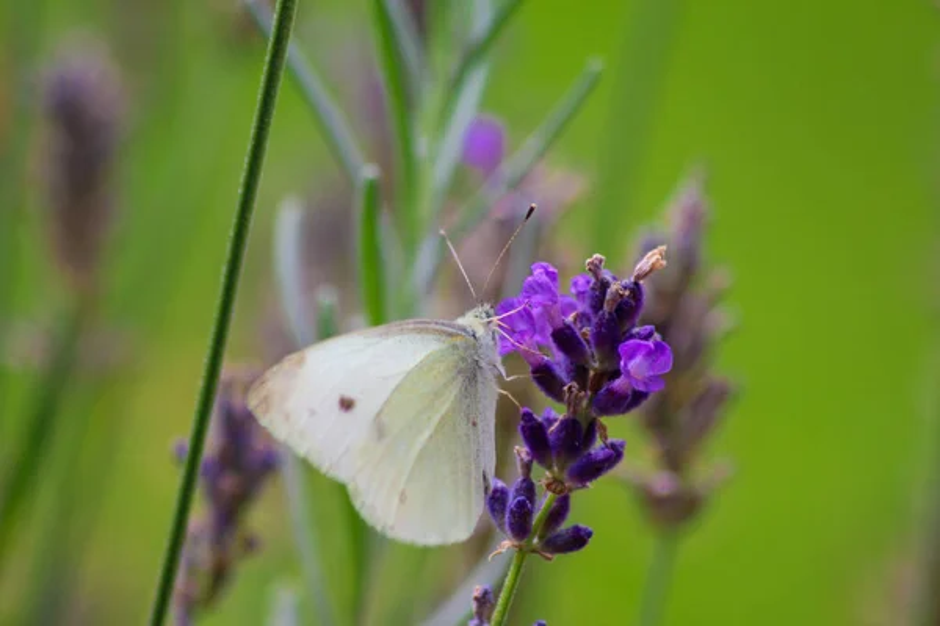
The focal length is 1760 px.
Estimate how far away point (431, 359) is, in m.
0.219
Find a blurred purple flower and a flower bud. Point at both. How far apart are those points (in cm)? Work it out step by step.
Blurred purple flower: at (224, 500), depth ~ 21.6 cm
Flower bud: at (596, 462), depth ~ 17.9 cm
Gap in the image plane ~ 4.4 cm
Depth gap = 21.6 - 17.9 = 3.7 cm
Total distance = sqrt(gap in the image plane**2 + depth gap**2) = sqrt(4.4**2 + 3.7**2) = 5.7 cm
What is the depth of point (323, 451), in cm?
20.5
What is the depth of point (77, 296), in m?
0.319
